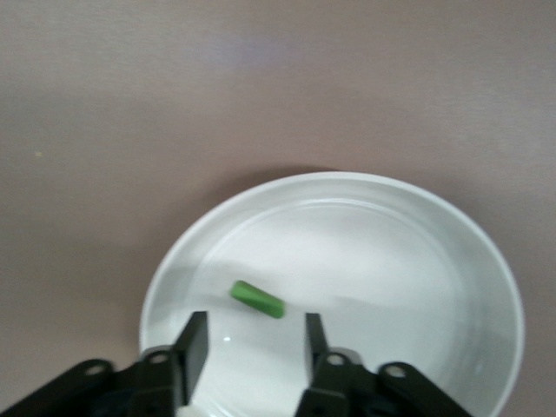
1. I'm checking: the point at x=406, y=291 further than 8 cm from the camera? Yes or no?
yes
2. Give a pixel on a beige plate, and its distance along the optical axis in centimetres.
x=391, y=252, 18.3 cm
